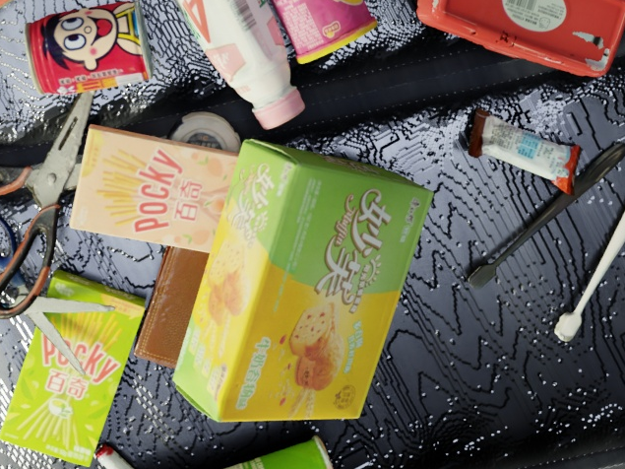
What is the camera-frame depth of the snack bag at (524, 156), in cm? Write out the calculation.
Edges: (470, 130), (576, 170)
True span across the line of sight ≈ 9.6 cm
Span in pixels = √((576 - 470)² + (170 - 130)²) = 113 px
Focal length ≈ 900 px
Depth = focal length × true span / span in pixels = 900 × 9.6 / 113 = 76.5 cm
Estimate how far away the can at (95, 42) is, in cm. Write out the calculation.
Edges: (29, 59), (145, 36)
True span across the line of sight ≈ 9.6 cm
Span in pixels = √((145 - 29)² + (59 - 36)²) = 118 px
Depth = focal length × true span / span in pixels = 900 × 9.6 / 118 = 73.2 cm
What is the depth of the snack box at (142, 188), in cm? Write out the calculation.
Edges: (79, 174), (225, 203)
True span across the line of sight ≈ 12.0 cm
Span in pixels = √((225 - 79)² + (203 - 174)²) = 149 px
Depth = focal length × true span / span in pixels = 900 × 12.0 / 149 = 72.5 cm
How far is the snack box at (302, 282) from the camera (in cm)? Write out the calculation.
Edges: (341, 158), (262, 421)
True span across the line of sight ≈ 21.9 cm
Span in pixels = √((341 - 262)² + (421 - 158)²) = 275 px
Depth = focal length × true span / span in pixels = 900 × 21.9 / 275 = 71.7 cm
